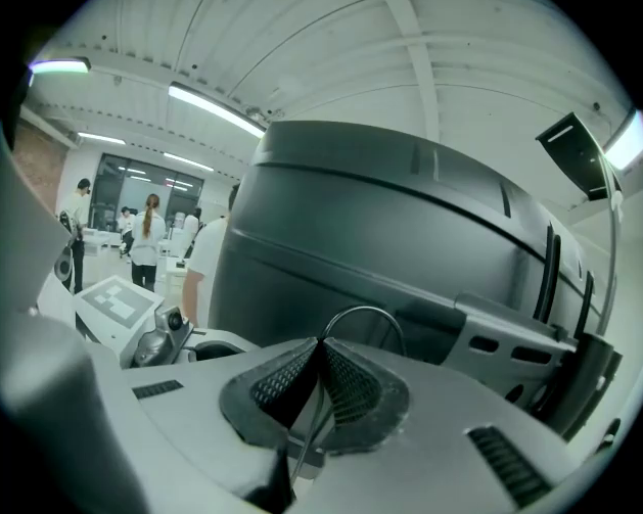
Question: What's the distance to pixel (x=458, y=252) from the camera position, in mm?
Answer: The depth of pixel (x=458, y=252) is 144 millimeters.

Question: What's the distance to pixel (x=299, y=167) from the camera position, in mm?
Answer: The depth of pixel (x=299, y=167) is 195 millimeters.

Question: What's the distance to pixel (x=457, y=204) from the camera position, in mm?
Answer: The depth of pixel (x=457, y=204) is 144 millimeters.

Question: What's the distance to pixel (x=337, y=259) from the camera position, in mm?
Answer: The depth of pixel (x=337, y=259) is 175 millimeters.

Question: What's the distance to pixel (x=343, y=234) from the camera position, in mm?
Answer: The depth of pixel (x=343, y=234) is 176 millimeters.

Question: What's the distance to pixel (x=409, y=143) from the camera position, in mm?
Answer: The depth of pixel (x=409, y=143) is 175 millimeters.

